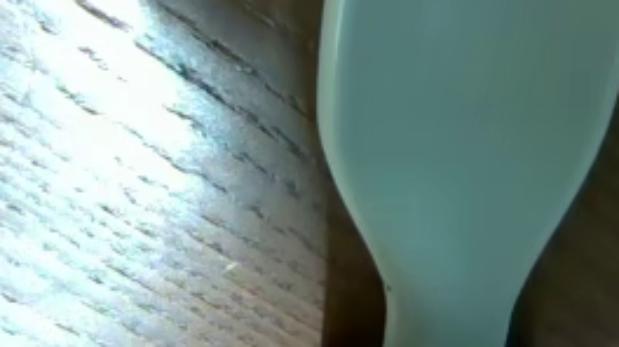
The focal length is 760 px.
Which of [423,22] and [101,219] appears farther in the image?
[101,219]

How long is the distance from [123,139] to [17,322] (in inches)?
1.33

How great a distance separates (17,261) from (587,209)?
0.06 m

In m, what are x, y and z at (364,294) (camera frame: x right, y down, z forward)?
(0.007, 0.014, 0.089)

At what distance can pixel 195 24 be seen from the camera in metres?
0.07

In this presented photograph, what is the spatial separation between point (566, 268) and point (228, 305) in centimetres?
3.9

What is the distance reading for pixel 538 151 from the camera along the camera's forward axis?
0.07 metres

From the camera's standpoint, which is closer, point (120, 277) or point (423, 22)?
point (423, 22)

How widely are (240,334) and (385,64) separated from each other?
1.76 inches

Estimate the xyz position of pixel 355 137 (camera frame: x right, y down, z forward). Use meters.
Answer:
(0.004, -0.003, 0.070)

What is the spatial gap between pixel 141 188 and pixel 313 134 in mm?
19

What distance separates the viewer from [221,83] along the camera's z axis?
0.07 metres

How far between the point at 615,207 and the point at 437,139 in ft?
0.07

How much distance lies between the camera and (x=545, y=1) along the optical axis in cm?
6.1

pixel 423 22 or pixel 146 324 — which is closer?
pixel 423 22

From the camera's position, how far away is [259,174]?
3.11 inches

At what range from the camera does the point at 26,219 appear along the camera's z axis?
8.7cm

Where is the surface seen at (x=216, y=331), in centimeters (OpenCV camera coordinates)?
(-1.1, 1.9, 9.6)

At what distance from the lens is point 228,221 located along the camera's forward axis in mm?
84

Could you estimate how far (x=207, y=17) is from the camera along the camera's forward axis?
0.223 feet

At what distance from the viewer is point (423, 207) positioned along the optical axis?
0.07 m
